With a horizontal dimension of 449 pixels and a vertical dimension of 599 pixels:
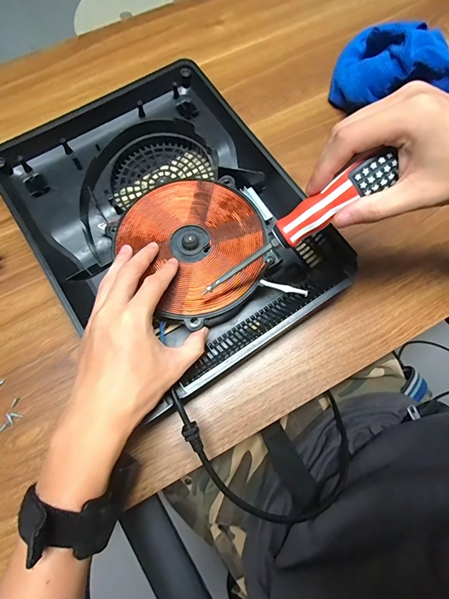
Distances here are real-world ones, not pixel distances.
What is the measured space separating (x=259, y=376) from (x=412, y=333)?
18.1cm

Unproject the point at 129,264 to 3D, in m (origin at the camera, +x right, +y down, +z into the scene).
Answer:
(-0.084, -0.031, 0.300)

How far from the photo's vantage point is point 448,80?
1.281 feet

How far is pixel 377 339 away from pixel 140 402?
26.6cm

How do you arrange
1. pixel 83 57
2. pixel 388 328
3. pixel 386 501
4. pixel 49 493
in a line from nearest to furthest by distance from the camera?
1. pixel 49 493
2. pixel 386 501
3. pixel 388 328
4. pixel 83 57

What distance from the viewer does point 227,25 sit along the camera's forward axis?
0.52m

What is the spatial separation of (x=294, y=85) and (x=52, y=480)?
0.55 m

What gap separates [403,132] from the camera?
8.39 inches

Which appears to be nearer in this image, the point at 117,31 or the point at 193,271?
the point at 193,271

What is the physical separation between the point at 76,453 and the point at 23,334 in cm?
18.9

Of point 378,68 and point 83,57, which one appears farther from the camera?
point 83,57

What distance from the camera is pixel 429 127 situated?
0.21 m

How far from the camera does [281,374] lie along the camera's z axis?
0.37m

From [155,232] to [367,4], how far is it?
52.7 centimetres

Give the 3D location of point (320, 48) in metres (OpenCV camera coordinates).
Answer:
(0.143, -0.373, 0.504)

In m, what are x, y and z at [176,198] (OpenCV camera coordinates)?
(-0.052, -0.109, 0.365)

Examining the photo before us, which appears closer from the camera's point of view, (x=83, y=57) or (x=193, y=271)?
(x=193, y=271)

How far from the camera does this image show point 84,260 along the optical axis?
376mm

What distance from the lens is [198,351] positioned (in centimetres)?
30.6

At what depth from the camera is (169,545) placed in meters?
0.40

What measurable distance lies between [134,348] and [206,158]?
0.882 feet

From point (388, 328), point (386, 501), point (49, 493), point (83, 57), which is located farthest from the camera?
point (83, 57)

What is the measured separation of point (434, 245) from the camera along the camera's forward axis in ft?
1.36
